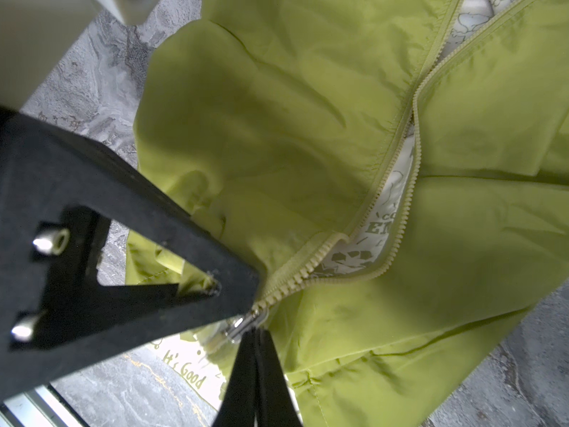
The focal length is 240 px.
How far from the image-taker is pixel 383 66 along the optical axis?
0.24 m

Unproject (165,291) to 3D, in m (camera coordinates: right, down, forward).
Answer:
(-0.045, 0.027, 0.087)

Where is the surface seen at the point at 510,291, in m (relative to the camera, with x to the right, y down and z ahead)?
(0.172, 0.056, 0.211)

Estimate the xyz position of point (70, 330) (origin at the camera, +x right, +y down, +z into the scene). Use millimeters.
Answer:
(-60, 31, 62)

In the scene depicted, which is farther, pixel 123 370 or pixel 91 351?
pixel 123 370

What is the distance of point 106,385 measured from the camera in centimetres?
22.7

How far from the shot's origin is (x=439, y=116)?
0.24 meters

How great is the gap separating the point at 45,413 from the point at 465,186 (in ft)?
1.46

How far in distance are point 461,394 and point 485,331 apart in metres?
0.06

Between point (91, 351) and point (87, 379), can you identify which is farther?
point (87, 379)

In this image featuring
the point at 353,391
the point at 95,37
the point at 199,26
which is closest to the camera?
the point at 199,26

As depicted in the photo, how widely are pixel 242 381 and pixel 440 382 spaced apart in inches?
8.95

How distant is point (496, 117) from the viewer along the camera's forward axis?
24.1 centimetres

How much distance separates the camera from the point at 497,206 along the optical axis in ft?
0.72

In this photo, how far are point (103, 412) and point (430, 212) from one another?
14.04 inches

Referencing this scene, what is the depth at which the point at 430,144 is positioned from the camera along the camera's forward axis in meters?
0.24

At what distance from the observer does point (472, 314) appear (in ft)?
0.68

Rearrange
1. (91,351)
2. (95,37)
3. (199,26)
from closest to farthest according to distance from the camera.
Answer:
(91,351) → (199,26) → (95,37)

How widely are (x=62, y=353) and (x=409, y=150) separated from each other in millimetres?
256

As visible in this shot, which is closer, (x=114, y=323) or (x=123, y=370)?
(x=114, y=323)

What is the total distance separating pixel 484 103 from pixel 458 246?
5.08 inches

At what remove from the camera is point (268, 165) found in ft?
0.76

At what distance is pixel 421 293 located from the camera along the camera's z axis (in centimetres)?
20.8
